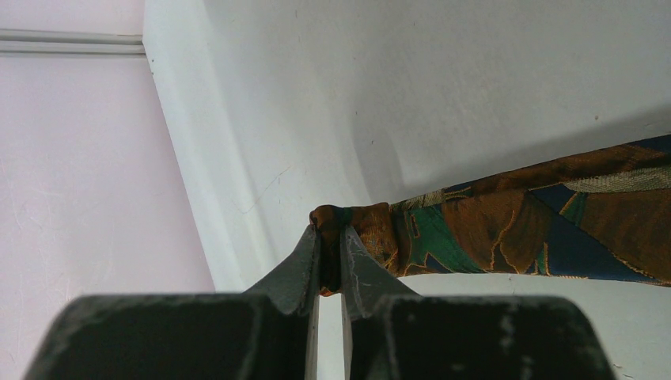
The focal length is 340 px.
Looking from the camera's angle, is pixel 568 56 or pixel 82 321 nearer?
pixel 82 321

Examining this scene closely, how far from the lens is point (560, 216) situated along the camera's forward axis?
106 mm

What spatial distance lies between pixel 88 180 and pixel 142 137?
0.116m

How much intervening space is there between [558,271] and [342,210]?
0.275 feet

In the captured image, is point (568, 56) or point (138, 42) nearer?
point (568, 56)

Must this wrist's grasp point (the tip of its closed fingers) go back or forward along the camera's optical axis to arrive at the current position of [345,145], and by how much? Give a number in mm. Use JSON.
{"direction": "forward", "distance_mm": 58}

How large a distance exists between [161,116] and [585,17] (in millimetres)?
698

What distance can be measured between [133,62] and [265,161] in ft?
1.745

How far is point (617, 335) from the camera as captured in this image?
4.44 inches

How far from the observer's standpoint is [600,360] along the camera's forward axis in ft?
0.101

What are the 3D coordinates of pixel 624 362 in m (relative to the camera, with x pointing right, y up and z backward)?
(0.096, -0.058, -0.113)

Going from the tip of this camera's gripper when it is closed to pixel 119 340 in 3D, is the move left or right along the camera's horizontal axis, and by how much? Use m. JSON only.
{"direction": "left", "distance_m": 0.018}

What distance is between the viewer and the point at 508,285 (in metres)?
0.141

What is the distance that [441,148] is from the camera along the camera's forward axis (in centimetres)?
15.3

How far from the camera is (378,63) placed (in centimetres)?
17.2

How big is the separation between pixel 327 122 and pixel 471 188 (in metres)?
0.109

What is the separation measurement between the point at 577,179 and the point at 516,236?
0.090ft

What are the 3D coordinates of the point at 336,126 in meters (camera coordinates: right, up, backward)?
(-0.001, 0.040, -0.211)

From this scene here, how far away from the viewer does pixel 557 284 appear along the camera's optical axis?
124 millimetres

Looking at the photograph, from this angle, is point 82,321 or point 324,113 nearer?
point 82,321

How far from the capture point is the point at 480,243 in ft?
0.438

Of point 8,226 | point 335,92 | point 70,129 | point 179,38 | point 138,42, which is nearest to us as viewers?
point 335,92

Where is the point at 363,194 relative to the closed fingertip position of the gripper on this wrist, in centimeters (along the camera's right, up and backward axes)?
(1.8, 1.6, -5.4)

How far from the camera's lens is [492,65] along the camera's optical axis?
126 mm

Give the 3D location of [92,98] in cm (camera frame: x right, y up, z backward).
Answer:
(-43.8, 16.5, -60.2)

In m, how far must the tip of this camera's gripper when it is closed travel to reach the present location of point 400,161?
0.054

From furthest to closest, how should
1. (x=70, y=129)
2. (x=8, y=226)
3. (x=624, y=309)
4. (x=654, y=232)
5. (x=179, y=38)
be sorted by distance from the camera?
(x=70, y=129)
(x=8, y=226)
(x=179, y=38)
(x=624, y=309)
(x=654, y=232)
